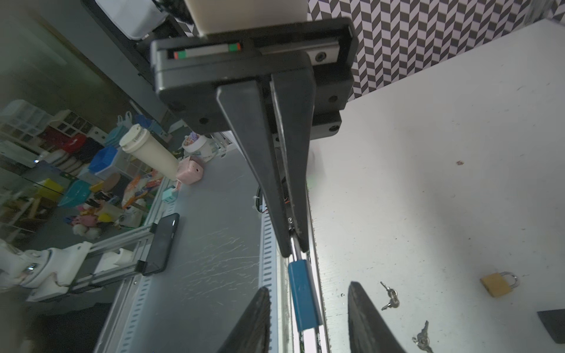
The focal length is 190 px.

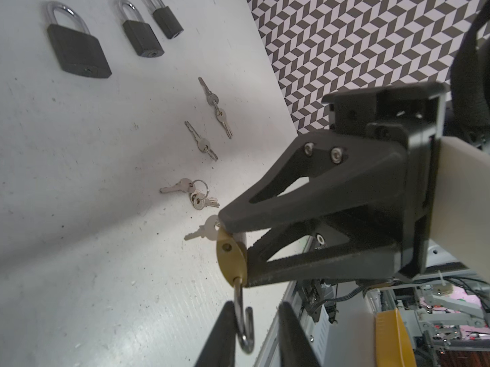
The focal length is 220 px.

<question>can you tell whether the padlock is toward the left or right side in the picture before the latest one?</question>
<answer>right</answer>
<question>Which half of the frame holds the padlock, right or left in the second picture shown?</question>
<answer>left</answer>
